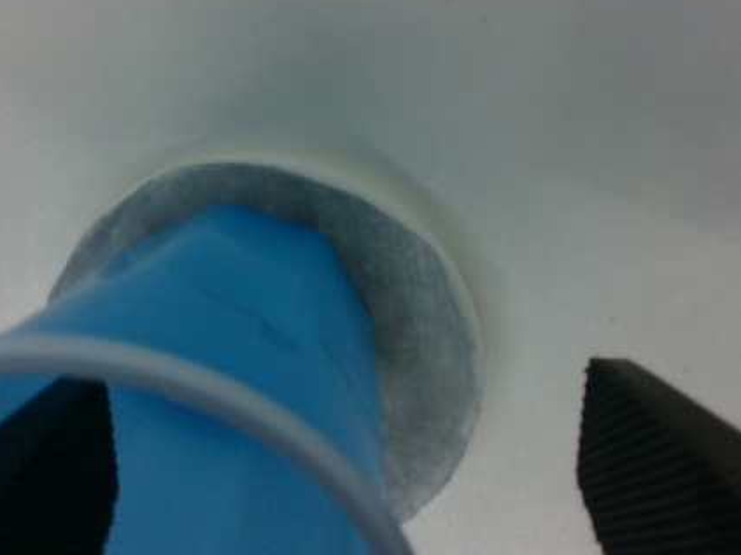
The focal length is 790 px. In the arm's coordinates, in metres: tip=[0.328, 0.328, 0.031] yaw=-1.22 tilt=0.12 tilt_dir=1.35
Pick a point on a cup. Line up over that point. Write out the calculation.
Cup: at (240, 319)
Going straight down, the gripper lands at: (365, 373)
Gap right in the picture ≈ -0.022 m
Gap up in the picture ≈ 0.012 m
Picture right, in the arm's axes = (cos(yaw), sin(yaw)) = (cos(-1.22), sin(-1.22)) = (0.344, -0.939)
Picture up, in the arm's axes = (-sin(yaw), cos(yaw)) = (0.939, 0.344)
Move = gap right * picture right + gap up * picture up = -0.022 * (0.344, -0.939) + 0.012 * (0.939, 0.344) = (0.004, 0.025) m
New position = tip + move = (0.328, 0.328) + (0.004, 0.025) = (0.332, 0.353) m
Distance to move = sqrt(0.004^2 + 0.025^2) = 0.025 m
Already lined up (within 0.02 m)? 0.025 >= 0.02, so no
